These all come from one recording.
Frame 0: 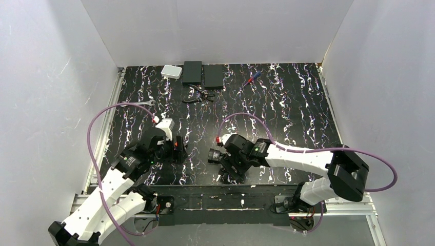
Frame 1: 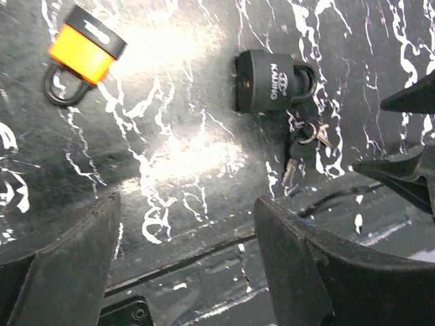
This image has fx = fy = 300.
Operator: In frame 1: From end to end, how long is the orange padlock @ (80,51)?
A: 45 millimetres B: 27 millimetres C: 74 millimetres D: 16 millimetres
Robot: C
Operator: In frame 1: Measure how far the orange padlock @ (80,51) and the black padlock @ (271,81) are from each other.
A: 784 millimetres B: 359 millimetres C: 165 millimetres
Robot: C
